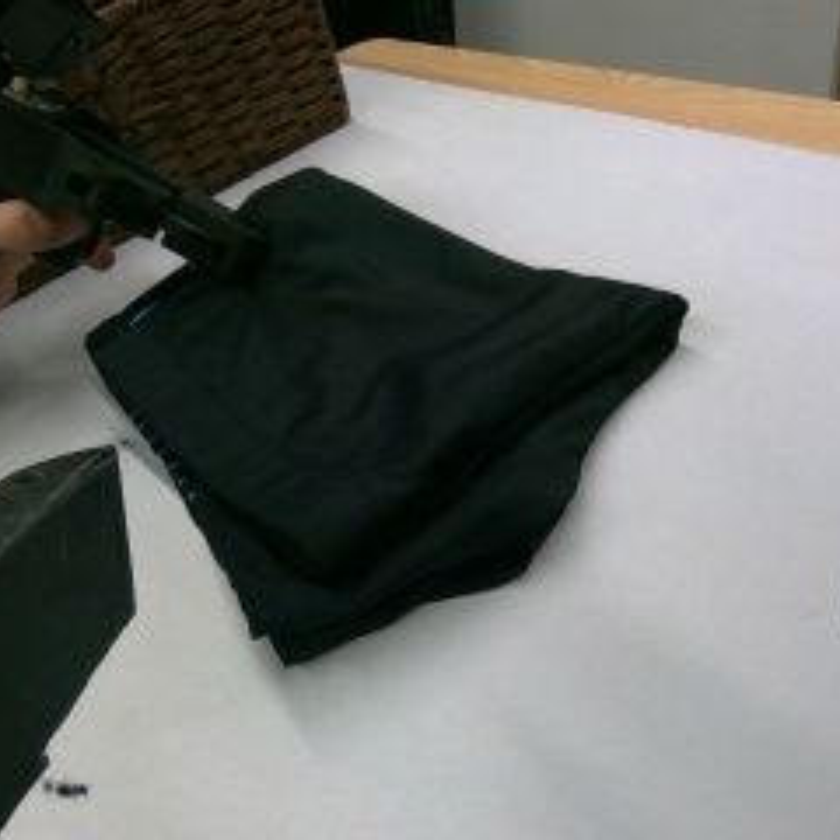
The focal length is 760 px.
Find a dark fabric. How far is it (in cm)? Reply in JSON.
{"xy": [372, 393], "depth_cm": 25.7}
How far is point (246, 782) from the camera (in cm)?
19.4
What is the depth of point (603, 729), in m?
0.18
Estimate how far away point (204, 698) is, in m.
0.21
